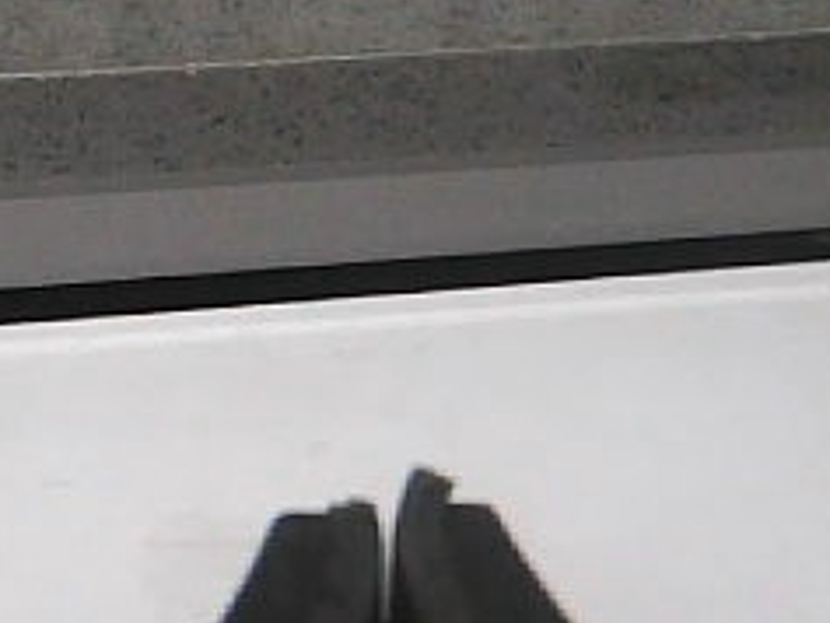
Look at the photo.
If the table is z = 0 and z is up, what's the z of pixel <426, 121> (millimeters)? Its height is 70 millimeters.
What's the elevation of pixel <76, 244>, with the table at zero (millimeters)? Its height is 29 millimeters.
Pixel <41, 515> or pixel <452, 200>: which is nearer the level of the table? It's pixel <41, 515>.
